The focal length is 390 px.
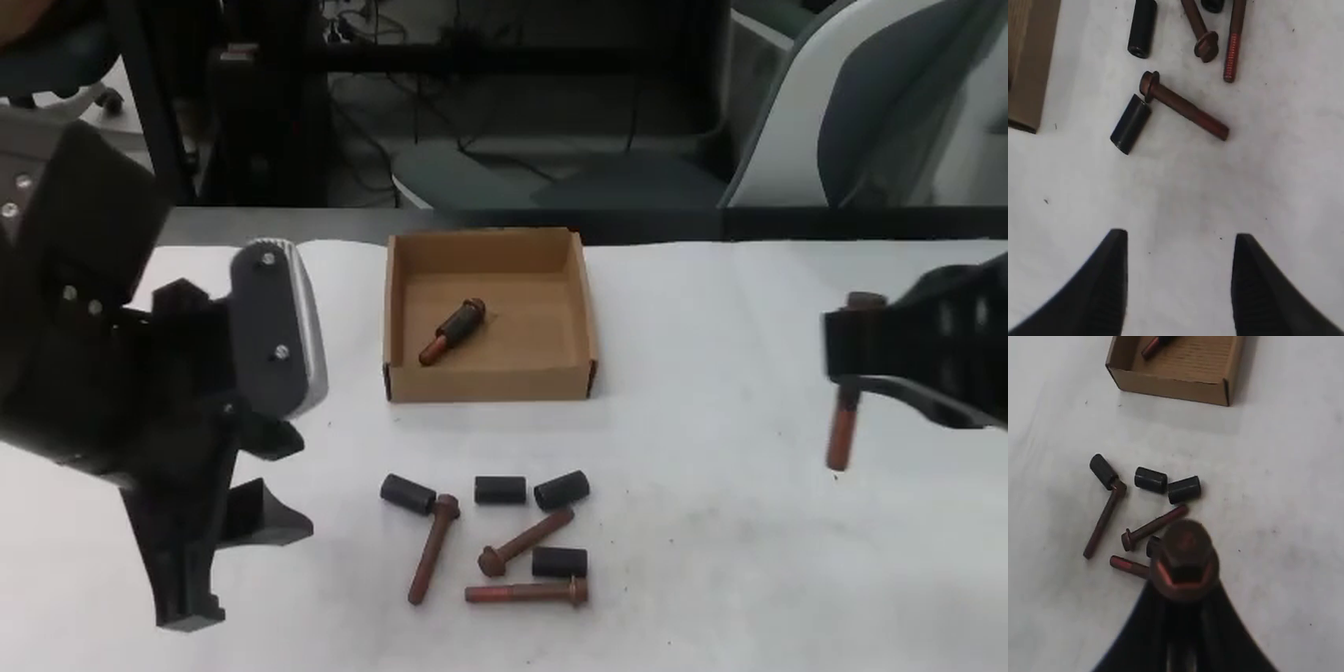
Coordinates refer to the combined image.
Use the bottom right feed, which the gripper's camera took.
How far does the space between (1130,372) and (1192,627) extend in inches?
14.18

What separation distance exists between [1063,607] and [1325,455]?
0.958 ft

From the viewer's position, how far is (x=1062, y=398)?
1.618ft

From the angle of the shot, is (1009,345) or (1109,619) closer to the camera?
(1109,619)

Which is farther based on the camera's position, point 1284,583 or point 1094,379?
point 1094,379

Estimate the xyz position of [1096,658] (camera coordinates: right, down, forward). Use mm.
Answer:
(-72, 140, 380)

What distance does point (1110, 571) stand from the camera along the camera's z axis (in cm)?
40.2

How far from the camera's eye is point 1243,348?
448mm

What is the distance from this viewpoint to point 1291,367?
42.4 centimetres

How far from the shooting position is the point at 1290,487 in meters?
0.382

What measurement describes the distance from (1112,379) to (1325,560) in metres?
0.293

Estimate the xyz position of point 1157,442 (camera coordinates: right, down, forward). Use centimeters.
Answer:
(-2.0, -6.7, 43.7)

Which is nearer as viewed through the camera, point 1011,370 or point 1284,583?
point 1284,583

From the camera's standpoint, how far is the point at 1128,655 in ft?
0.282

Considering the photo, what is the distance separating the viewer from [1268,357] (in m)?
0.436

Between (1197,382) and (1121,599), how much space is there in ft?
0.724

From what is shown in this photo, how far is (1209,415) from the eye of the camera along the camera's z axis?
0.430 m
